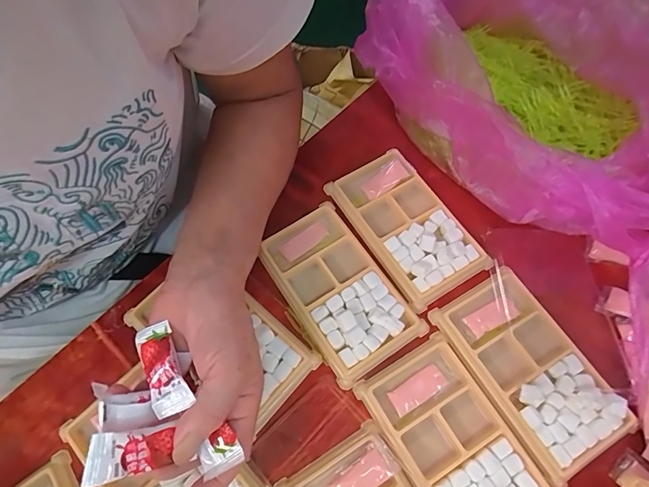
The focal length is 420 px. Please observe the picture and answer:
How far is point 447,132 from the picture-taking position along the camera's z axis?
36.0cm

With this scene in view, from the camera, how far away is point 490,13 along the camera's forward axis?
15.48 inches

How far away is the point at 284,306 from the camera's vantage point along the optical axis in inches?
13.24

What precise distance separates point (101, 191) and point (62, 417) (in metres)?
0.180

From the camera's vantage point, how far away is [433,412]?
29.1 cm

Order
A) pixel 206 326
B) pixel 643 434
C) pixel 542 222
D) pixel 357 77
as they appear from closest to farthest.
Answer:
pixel 206 326, pixel 643 434, pixel 542 222, pixel 357 77

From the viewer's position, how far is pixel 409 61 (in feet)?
1.207

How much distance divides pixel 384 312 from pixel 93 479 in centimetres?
20.7

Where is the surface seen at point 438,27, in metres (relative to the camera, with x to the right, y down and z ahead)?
(0.096, -0.181, 0.351)

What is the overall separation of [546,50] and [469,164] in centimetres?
14.3

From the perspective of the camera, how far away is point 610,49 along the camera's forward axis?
34.4 cm

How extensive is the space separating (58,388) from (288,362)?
0.173 meters

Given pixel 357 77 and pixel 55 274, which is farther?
pixel 357 77

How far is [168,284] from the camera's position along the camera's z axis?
0.275 metres

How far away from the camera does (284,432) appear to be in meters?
0.295

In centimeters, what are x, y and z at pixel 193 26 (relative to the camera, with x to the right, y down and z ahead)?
(-7.5, -12.4, 23.9)

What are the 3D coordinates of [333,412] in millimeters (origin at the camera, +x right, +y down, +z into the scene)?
(7, 121, 300)

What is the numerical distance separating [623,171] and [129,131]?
345 millimetres

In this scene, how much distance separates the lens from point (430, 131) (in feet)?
1.251

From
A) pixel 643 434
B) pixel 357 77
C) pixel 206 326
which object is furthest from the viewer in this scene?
pixel 357 77

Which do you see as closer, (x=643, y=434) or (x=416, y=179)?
(x=643, y=434)

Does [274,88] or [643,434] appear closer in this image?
[643,434]

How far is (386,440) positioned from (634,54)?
0.349 metres
